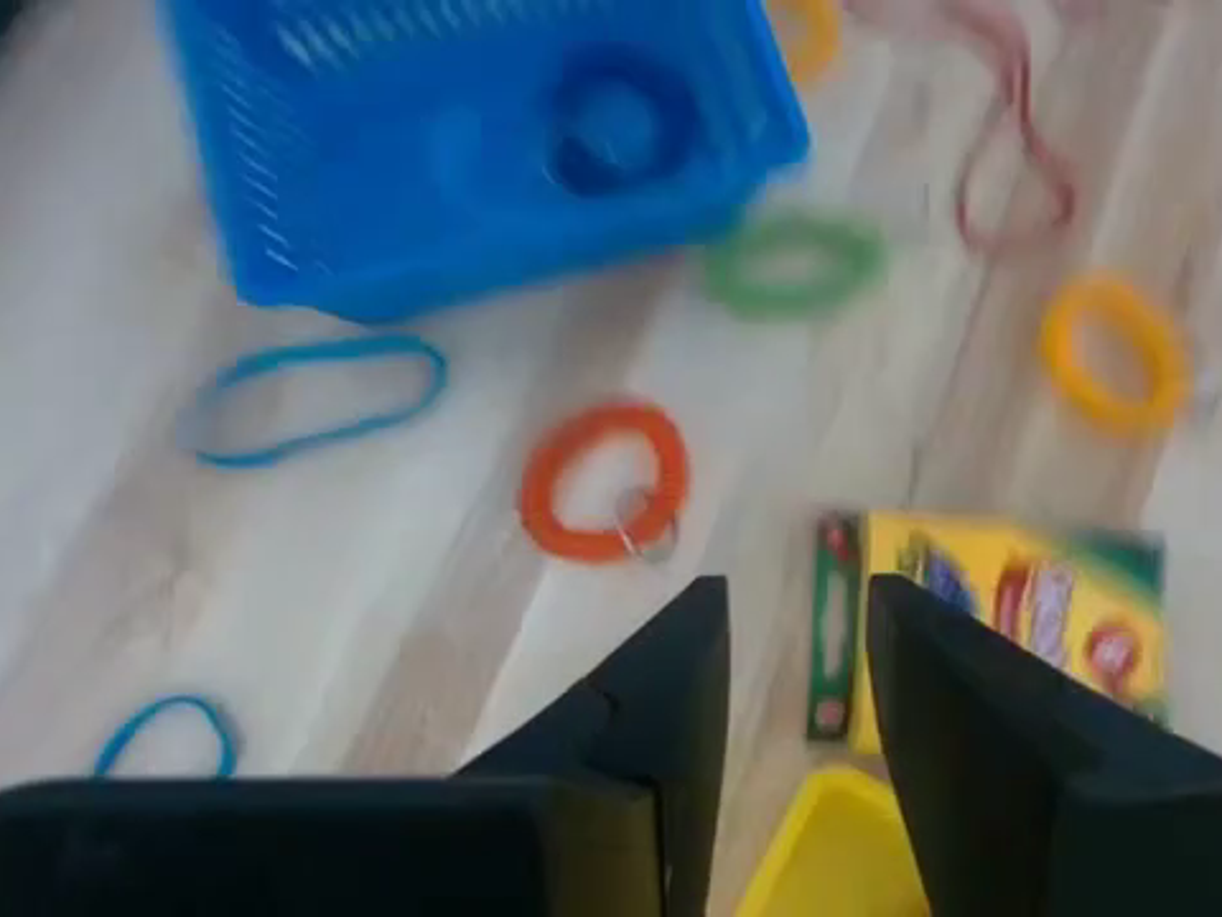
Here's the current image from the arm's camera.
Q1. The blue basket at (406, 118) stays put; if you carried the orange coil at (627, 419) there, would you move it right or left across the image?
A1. left

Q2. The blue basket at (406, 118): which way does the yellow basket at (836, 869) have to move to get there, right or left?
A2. left

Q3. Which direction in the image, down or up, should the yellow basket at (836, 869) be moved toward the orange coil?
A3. up

